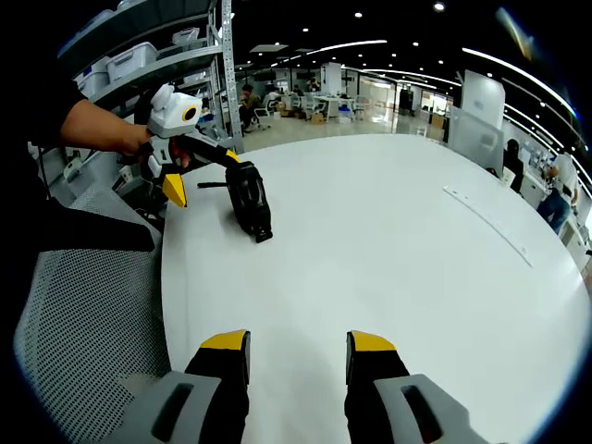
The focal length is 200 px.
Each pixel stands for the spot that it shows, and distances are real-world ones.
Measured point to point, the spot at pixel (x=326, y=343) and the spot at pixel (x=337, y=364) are 23 millimetres apart.
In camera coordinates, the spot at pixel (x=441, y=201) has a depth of 319 millimetres.
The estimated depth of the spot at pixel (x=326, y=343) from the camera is 152 millimetres.
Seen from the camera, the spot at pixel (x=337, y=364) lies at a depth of 137 millimetres.
